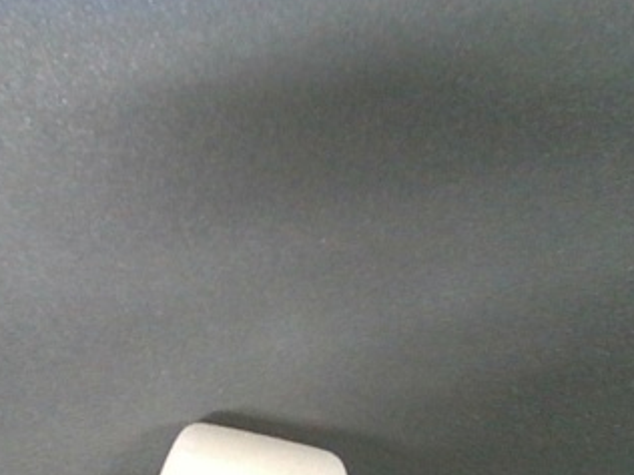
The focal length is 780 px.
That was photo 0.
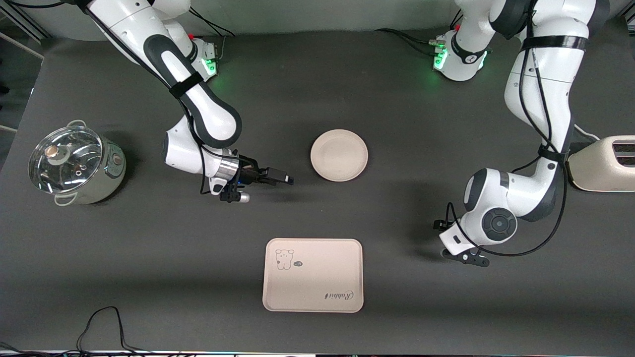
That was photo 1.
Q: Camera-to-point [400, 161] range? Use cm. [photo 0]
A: 14.1
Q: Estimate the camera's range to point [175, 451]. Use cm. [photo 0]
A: 13.4
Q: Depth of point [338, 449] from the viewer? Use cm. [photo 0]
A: 15.0
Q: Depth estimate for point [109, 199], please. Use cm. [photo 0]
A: 14.0
